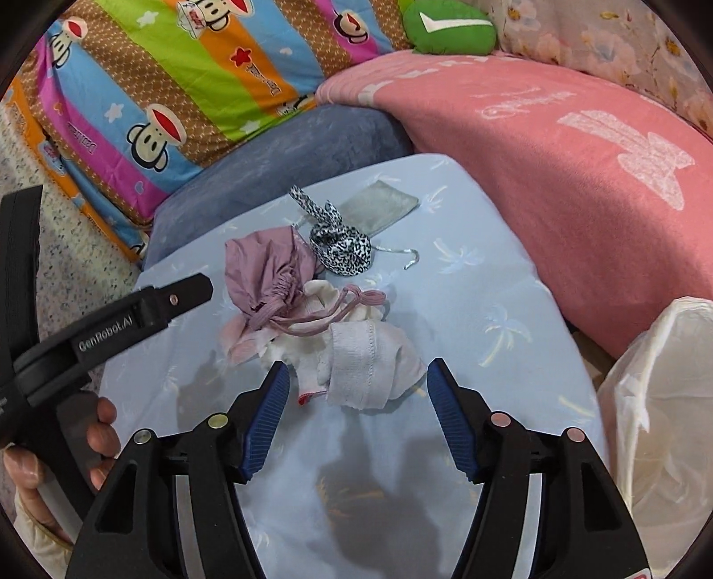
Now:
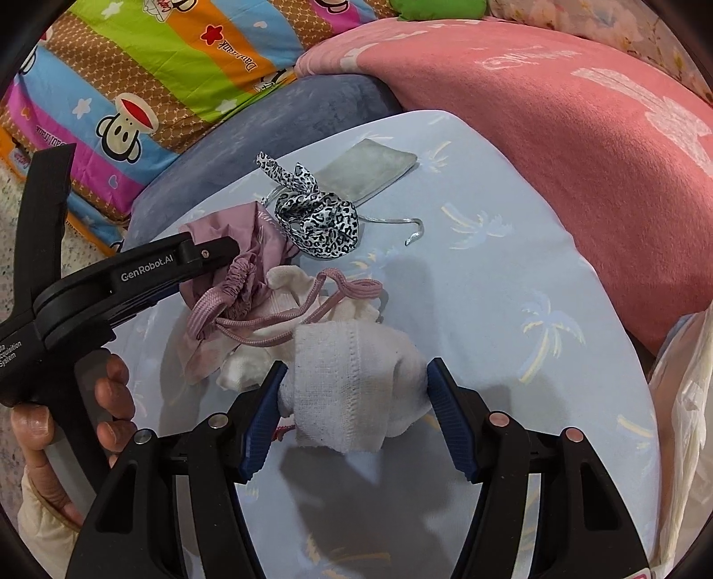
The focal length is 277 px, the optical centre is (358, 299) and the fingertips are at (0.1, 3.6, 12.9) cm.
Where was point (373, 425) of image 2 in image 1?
[381, 392]
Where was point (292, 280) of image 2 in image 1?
[321, 290]
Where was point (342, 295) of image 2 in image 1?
[357, 302]
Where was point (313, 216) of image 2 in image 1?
[338, 243]
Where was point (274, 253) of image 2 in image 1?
[308, 269]
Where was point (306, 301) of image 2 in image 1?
[334, 306]
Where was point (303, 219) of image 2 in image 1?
[330, 245]
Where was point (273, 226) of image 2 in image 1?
[307, 248]
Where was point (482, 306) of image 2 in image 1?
[456, 313]
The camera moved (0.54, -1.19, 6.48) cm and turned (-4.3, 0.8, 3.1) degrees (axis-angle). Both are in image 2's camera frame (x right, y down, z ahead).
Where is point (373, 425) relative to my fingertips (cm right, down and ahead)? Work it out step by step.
Match in image 1: (381, 392)
Lens distortion: too large to triangulate
Estimated depth ≈ 9.9 cm
Right of the camera ≈ 0.6 cm
Down from the camera ≈ 4.9 cm
From the fingertips = (right, down, depth) - fingertips = (0.6, 4.9, 9.9) - (0.1, 3.6, 12.9) = (0.5, 1.3, -3.0) cm
Is that point where the fingertips would close? maybe
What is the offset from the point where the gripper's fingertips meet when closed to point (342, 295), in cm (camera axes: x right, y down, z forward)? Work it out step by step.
Match in image 1: (357, 302)
Lens distortion: small
Corrected for the turn = (357, 302) rotated by (4.3, -0.8, -3.1) degrees = (353, 281)
Disparity in y = 281 - 295 = -14 px
Pixels from centre = 281 - 299 = -18 px
Depth = (focal length × move down - pixels from centre × move ahead) / disparity = (277 × (-1.19) - (-18) × 6.48) / (-14) = (-329.63 - (-116.64)) / (-14) = -212.99 / (-14) = 15.2 cm
Right of the camera = (x - centre x) × depth / focal length = (342 - 358) × 15.2 / 277 = -0.9 cm
Down from the camera = (y - centre y) × depth / focal length = (295 - 299) × 15.2 / 277 = -0.2 cm
From the fingertips = (right, down, depth) - fingertips = (-0.9, -0.2, 15.2) - (0.1, 3.6, 12.9) = (-1.0, -3.8, 2.3) cm
Is that point where the fingertips would close? no
